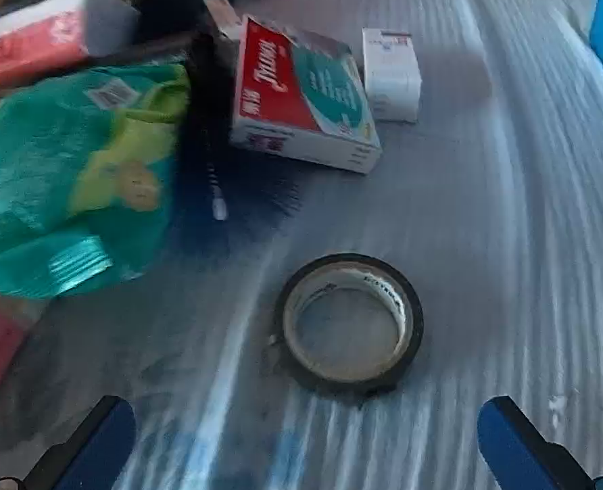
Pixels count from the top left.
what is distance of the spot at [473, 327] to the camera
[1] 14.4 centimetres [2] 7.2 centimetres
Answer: 1
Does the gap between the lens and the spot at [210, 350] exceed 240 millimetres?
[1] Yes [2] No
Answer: 2
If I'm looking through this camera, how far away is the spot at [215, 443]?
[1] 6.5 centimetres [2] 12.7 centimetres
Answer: 2
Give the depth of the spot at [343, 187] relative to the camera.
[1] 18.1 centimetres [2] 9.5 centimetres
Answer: 1
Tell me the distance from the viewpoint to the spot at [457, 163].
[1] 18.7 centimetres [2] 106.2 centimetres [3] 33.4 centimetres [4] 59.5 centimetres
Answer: 1
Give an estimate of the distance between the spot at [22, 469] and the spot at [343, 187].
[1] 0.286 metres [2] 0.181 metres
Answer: 2
